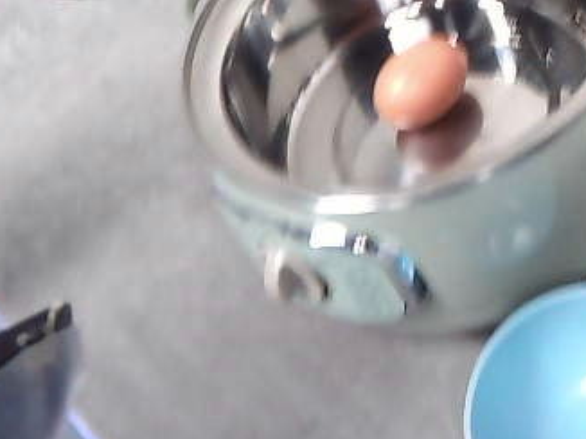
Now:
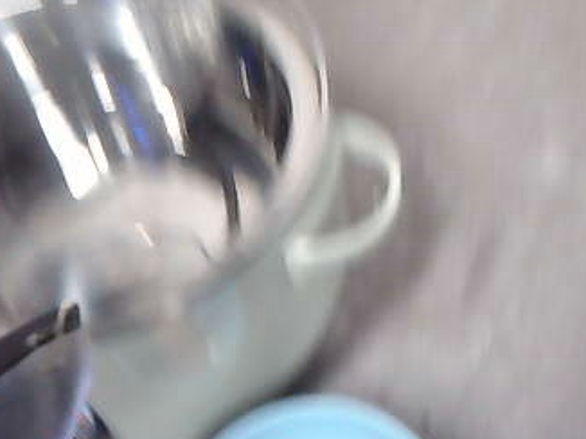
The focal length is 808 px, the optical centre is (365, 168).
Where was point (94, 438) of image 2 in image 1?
[414, 290]
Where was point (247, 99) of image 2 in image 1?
out of view
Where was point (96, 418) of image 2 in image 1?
[415, 273]
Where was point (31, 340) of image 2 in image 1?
on the gripper
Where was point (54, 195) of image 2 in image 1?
hidden
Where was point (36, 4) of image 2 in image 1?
out of view
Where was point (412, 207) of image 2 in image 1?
out of view
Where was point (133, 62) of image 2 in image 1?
out of view
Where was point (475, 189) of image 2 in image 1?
out of view
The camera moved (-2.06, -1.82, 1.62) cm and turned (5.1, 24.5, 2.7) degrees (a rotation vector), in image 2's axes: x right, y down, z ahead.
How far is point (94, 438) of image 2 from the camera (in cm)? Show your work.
Match in image 1: (414, 290)
Lens distortion: small
Without the rotation = (414, 290) rotated by (-5.1, -24.5, -2.7) degrees = (60, 383)
Parallax in y = 383 − 438 = -55 px
Pixels from centre = 383 − 168 = 215 px
Depth = (focal length × move down − pixels from centre × move ahead) / parallax = (808 × (-1.82) − 215 × 1.62) / (-55) = (-1470.56 − 348.3) / (-55) = -1818.86 / (-55) = 33.1 cm
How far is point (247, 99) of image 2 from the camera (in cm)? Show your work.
Match in image 1: out of view, so can't triangulate
Depth by eye ≈ 41.8 cm
